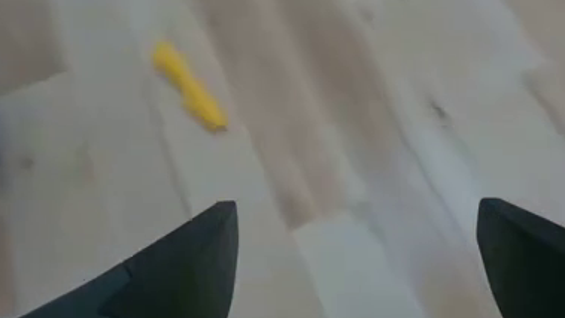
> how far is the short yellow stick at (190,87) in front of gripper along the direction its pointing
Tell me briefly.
Around 6.8 inches to go.
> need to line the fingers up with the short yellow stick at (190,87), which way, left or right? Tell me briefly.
Easy: left.
